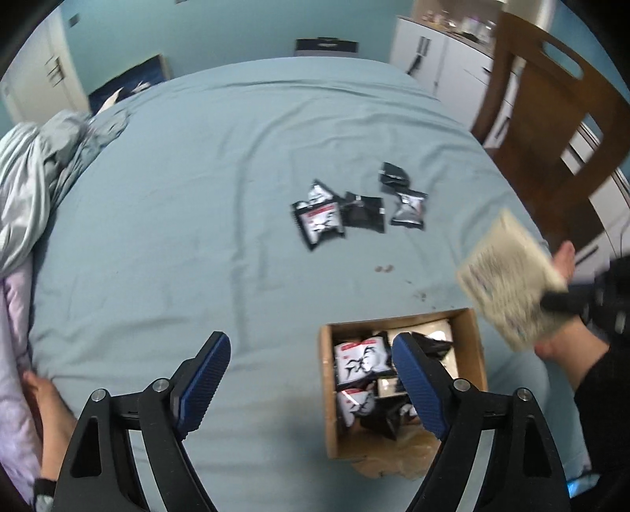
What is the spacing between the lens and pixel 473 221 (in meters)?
0.36

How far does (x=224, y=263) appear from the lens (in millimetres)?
300

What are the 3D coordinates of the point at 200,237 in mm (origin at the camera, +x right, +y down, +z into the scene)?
(-157, -44, 314)

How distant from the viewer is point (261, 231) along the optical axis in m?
0.32

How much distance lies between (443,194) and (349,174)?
0.575 feet

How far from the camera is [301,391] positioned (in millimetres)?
246

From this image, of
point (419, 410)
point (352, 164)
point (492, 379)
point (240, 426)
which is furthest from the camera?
point (352, 164)

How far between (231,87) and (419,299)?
68.8 cm

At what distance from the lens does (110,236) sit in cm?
30.5

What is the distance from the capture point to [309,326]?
0.28 metres

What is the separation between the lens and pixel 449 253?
1.079 feet

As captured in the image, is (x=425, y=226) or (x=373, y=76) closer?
(x=425, y=226)

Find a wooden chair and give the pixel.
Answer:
(551,130)

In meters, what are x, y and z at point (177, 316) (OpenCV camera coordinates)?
(-0.168, 0.060, 0.267)

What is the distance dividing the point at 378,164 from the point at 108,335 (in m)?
0.51

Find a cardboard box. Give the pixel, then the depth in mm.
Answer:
[327, 390], 190 mm

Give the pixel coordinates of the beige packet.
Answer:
(508,283)

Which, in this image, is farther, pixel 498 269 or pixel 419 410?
pixel 498 269

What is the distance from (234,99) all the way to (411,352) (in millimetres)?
638

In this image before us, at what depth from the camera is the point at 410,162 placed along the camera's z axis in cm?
40.5
